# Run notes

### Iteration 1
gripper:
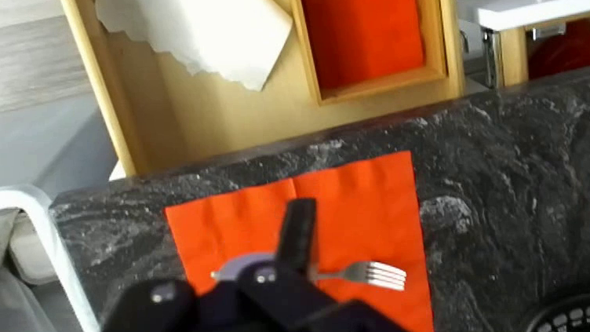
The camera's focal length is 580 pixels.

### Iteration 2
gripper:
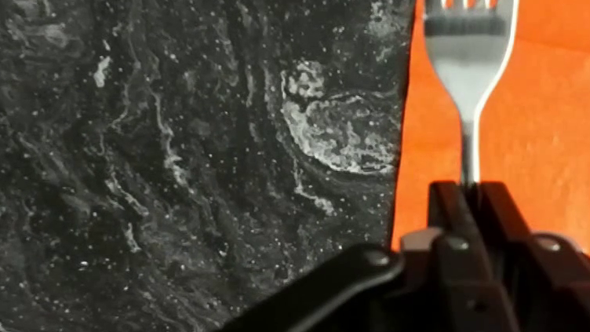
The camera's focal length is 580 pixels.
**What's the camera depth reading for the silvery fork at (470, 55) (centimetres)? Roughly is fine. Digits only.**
17

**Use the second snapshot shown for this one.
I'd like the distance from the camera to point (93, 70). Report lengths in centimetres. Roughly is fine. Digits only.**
25

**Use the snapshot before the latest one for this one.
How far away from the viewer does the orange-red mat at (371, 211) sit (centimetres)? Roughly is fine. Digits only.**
59

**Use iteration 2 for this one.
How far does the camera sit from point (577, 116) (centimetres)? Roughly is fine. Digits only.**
27

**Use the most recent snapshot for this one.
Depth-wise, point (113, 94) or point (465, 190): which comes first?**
point (465, 190)

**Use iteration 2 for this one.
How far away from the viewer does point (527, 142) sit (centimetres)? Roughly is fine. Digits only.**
27

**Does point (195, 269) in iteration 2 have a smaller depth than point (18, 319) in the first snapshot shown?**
Yep.

